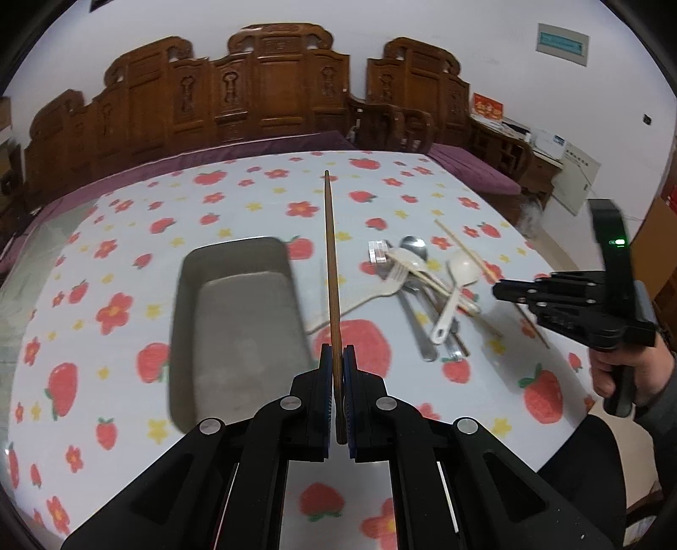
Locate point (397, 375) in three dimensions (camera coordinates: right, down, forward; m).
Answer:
(0.060, 0.087, 0.244)

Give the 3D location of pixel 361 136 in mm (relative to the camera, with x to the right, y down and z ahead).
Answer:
(103, -646, 978)

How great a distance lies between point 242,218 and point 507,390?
0.452m

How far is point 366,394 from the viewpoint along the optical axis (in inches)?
3.37

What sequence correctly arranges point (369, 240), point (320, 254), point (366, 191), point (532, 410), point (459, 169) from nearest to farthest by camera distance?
point (532, 410)
point (320, 254)
point (369, 240)
point (366, 191)
point (459, 169)

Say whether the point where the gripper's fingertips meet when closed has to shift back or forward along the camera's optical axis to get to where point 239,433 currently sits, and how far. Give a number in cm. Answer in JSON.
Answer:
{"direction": "back", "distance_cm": 6.0}

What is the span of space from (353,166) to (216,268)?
0.444 meters

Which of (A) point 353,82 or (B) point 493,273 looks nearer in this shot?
(B) point 493,273

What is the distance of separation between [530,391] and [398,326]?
18.8cm

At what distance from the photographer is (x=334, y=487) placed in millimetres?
168

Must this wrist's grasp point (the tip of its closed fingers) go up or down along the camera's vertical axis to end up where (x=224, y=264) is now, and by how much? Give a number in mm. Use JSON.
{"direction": "up", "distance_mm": 63}

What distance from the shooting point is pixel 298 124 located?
109.0cm

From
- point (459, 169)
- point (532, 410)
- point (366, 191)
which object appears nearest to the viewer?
point (532, 410)

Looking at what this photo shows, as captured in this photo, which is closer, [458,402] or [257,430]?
[257,430]

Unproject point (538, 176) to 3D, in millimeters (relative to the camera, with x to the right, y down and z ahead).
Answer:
(1256, -698, 1162)

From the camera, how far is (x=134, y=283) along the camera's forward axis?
290mm

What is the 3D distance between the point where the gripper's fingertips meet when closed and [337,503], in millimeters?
143

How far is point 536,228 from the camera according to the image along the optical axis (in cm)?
142.9

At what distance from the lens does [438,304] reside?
12.16 inches

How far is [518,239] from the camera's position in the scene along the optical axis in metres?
0.450

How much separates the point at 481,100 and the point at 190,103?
1.720 metres

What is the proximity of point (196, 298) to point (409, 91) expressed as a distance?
150.3 cm

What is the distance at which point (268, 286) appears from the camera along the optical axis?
30.5 cm

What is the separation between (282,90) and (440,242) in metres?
1.136

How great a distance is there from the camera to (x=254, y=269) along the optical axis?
0.310m

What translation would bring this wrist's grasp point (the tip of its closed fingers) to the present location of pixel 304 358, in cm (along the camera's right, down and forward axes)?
(-3.3, 3.5, 11.9)

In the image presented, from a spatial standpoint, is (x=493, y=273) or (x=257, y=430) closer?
(x=257, y=430)
